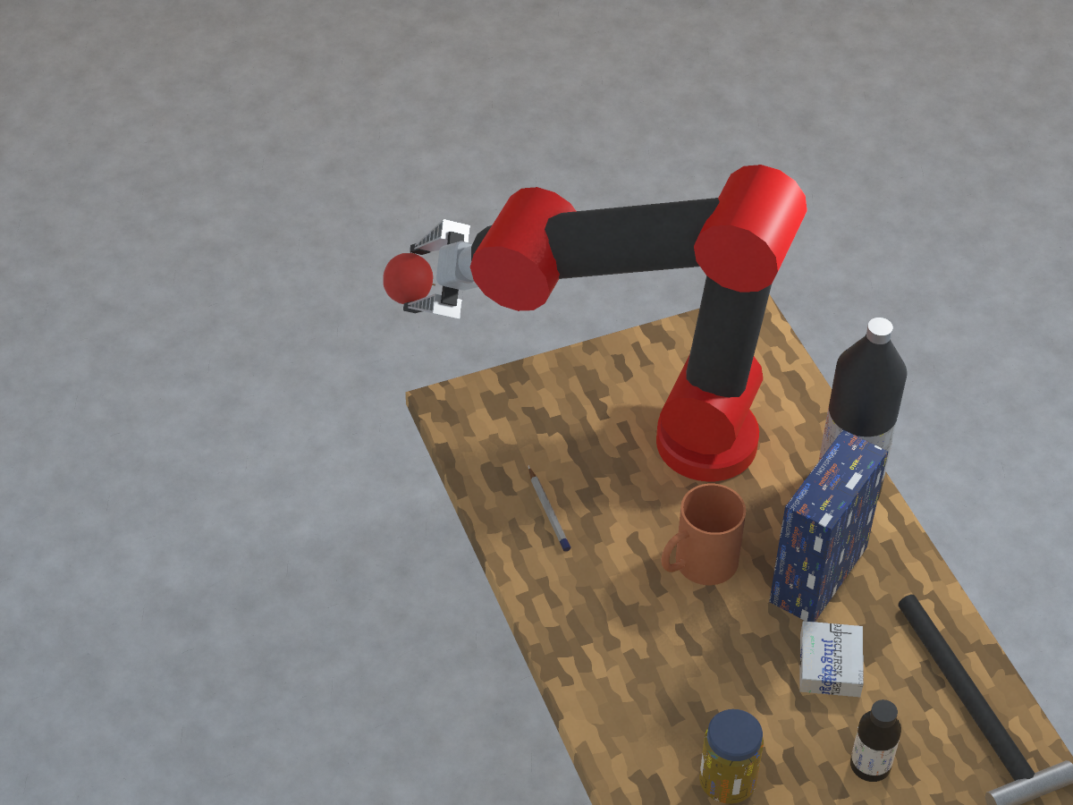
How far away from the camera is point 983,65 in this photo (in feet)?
15.15

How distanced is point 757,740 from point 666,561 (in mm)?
308

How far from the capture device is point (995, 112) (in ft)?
14.79

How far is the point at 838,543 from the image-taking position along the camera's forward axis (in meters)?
2.40

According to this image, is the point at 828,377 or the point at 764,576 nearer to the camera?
the point at 764,576

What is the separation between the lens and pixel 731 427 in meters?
2.55

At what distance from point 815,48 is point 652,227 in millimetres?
2439

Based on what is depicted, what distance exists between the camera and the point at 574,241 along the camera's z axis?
2377 mm

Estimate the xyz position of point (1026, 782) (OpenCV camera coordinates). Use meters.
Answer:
(0.574, 0.445, 2.312)

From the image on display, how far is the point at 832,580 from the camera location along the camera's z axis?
2472 mm

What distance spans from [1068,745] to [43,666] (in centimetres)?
179.9

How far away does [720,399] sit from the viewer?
100.15 inches

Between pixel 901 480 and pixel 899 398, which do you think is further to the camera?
pixel 901 480

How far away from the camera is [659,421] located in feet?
8.74

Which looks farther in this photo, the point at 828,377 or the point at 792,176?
the point at 792,176

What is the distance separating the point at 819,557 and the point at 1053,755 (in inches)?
14.35

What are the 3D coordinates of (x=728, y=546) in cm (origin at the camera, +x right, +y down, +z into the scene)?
(24.0, 18.1, 247.4)

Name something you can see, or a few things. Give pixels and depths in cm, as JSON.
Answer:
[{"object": "hammer", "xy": [986, 718], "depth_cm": 237.1}]
